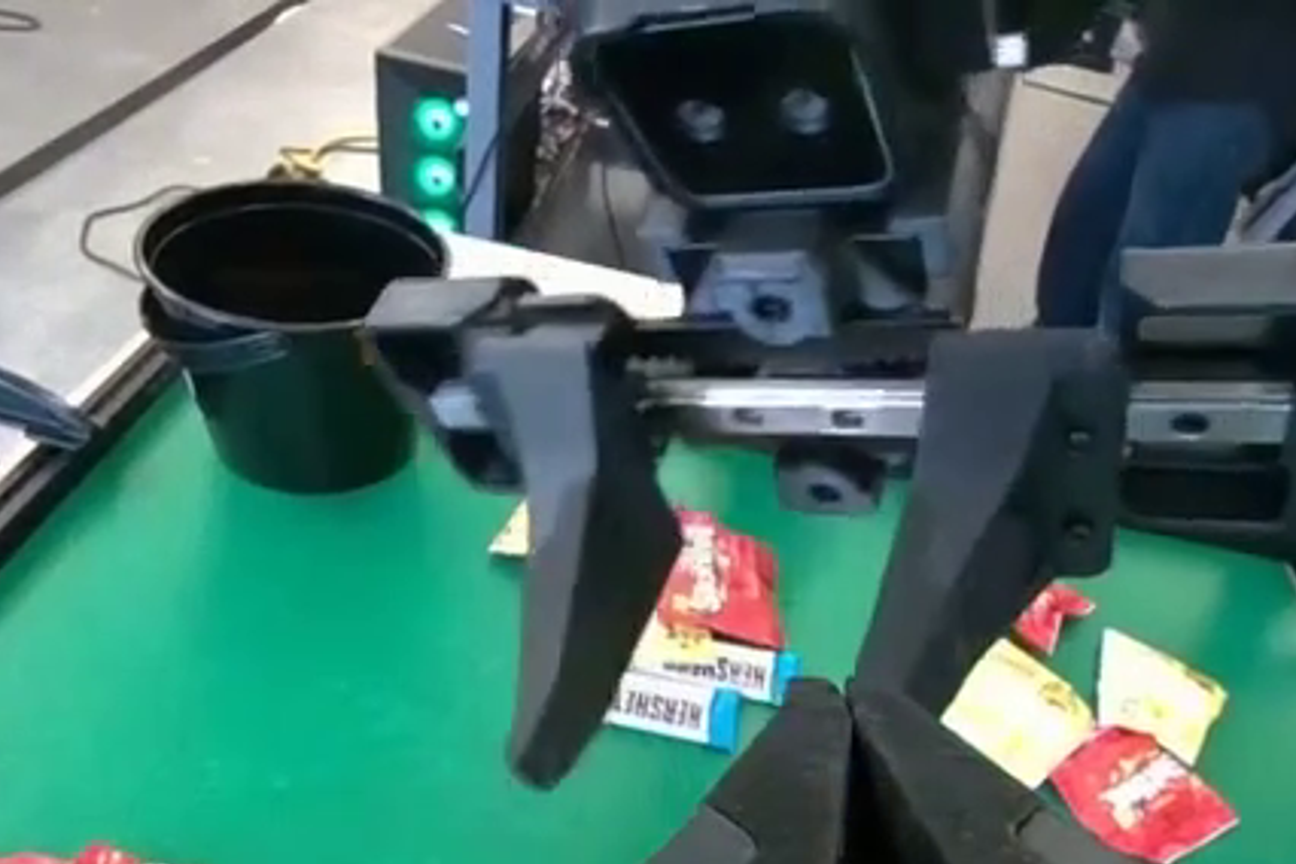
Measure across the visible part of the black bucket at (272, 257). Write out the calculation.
True size ≈ 16.9 cm
Edges: (290, 184), (290, 491)
Size in pixels = 491 - 184 = 307 px
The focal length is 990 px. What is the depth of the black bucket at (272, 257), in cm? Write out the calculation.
Depth = focal length · true size / size in pixels = 990 · 16.9 / 307 = 54.5 cm
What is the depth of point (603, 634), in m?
0.174
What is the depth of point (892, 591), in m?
0.148
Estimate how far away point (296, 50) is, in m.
3.095
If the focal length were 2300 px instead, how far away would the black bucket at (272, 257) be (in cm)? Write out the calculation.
Depth = focal length · true size / size in pixels = 2300 · 16.9 / 307 = 126.6 cm
